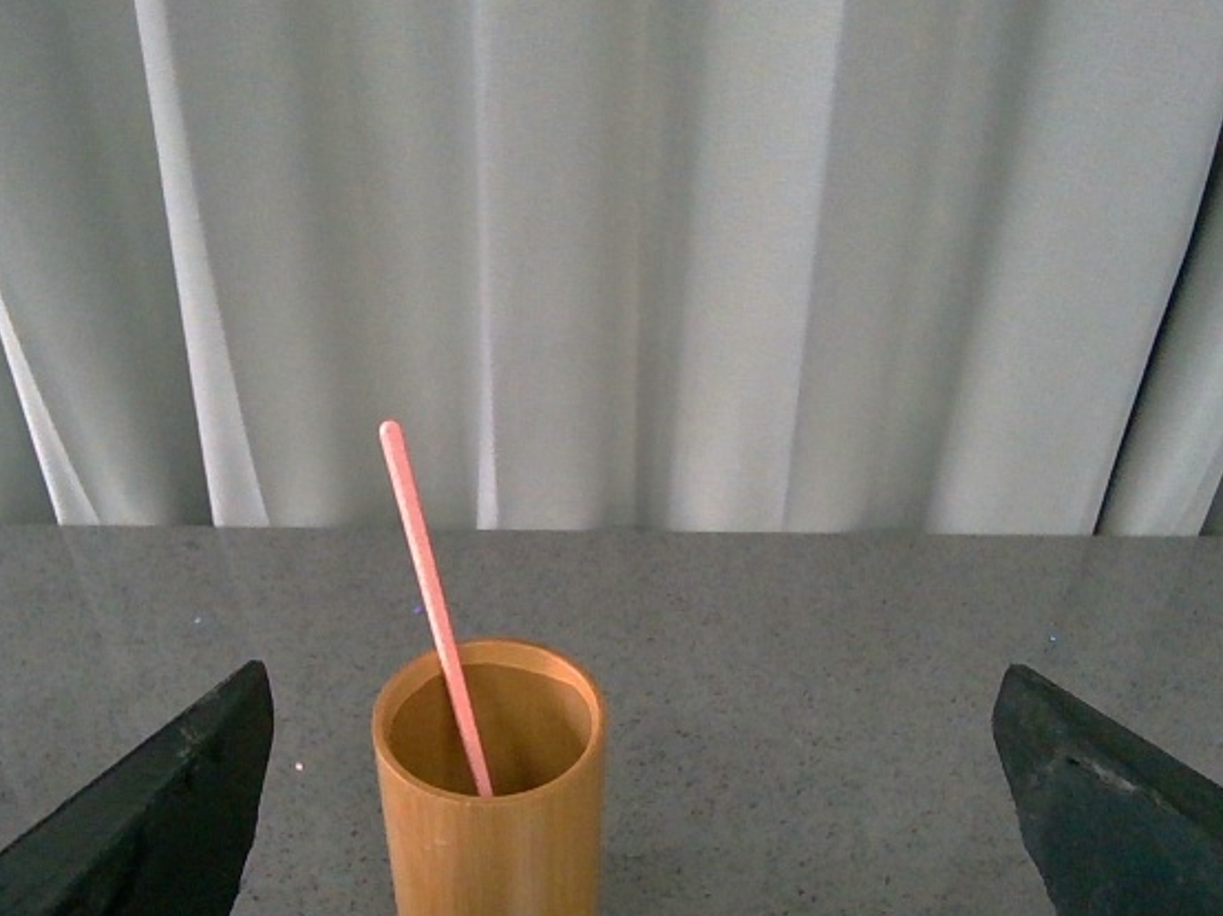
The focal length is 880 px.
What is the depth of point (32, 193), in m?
0.54
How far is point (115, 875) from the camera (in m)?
0.07
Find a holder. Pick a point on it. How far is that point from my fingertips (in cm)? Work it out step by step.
Where the fingertips would meet: pixel (613, 687), depth ~ 10.0 cm
Holder: pixel (488, 864), depth ~ 28.9 cm
Ahead = object depth - fingertip depth = 28.9 - 10.0 = 18.9 cm
Right of the fingertips ~ -2.6 cm
Down from the fingertips ~ 10.1 cm
Total distance = sqrt(ahead**2 + right**2 + down**2) = sqrt(18.9**2 + (-2.6)**2 + 10.1**2) = 21.6 cm
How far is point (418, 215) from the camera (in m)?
0.57
